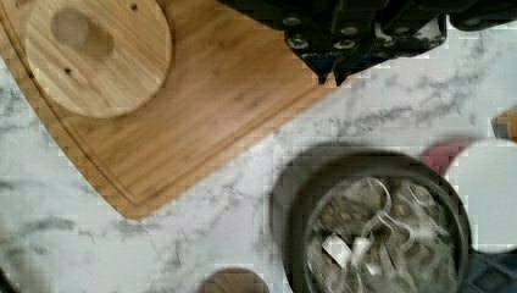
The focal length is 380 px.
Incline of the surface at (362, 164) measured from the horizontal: 50°
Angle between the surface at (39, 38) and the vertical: 89°
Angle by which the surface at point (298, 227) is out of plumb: 39°
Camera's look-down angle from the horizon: 86°
